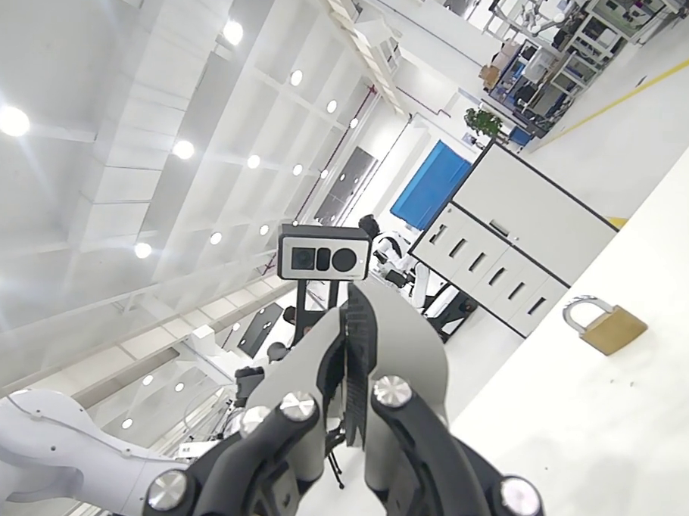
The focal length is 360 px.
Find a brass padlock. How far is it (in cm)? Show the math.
Location: (611, 331)
Edge pixels: (588, 343), (613, 306)
Span in the image = sqrt((613 - 588)^2 + (343 - 306)^2) = 45 px
Real span: about 3.9 cm
Distance = focal length * real span / span in the image = 360 * 3.9 / 45 = 31.2 cm
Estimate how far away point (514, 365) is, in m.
0.50
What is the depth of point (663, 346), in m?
0.27
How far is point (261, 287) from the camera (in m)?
6.54
